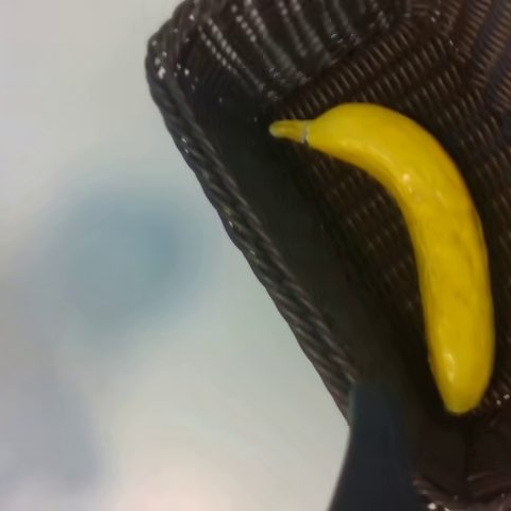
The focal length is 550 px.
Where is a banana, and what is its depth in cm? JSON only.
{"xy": [365, 135], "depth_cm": 30.5}
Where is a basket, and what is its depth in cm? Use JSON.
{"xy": [500, 77], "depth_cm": 31.8}
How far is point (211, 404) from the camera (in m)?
0.330
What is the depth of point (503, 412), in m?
0.297
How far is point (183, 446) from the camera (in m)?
0.326
